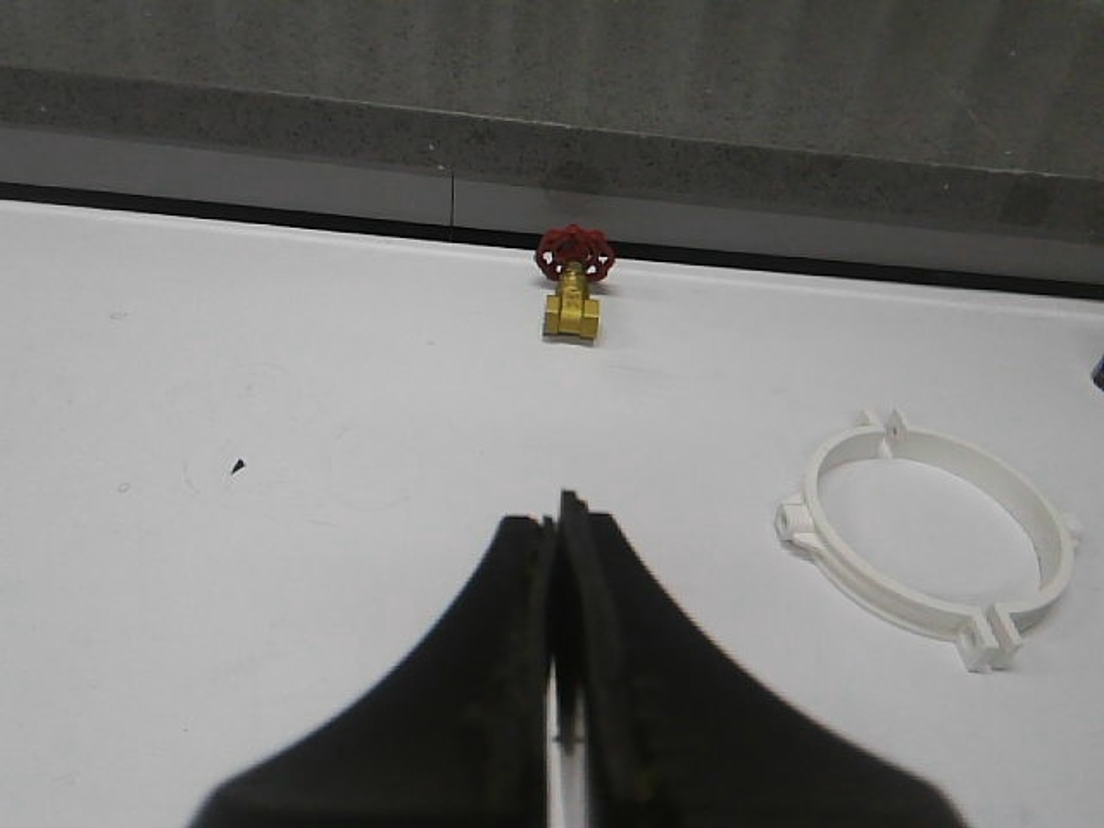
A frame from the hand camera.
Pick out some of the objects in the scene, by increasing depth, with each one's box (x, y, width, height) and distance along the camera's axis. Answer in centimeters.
1. white plastic ring: [775, 411, 301, 260], 36.9 cm
2. brass valve: [535, 224, 81, 116], 55.1 cm

